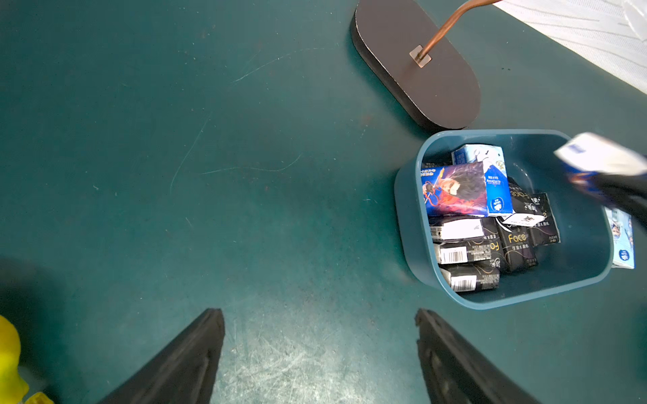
Teleop check — nudging the hand 200 mm forward, would it still be short of the blue storage box at 574,265?

no

is the blue storage box at 574,265 more right than the gripper fingers

yes

